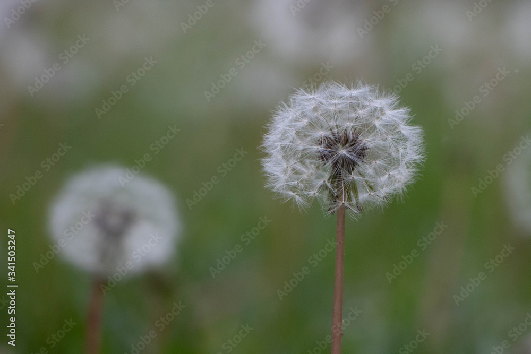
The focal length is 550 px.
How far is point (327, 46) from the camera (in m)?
0.196
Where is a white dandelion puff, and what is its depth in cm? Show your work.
Location: (341, 147)
Edge pixels: (263, 150), (422, 145)
Size in pixels = sqrt((422 - 263)^2 + (150 - 145)^2) = 159 px
Actual size ≈ 4.5 cm
Depth = focal length * actual size / size in pixels = 550 * 4.5 / 159 = 15.6 cm
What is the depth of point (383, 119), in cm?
15.6
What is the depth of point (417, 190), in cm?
19.3
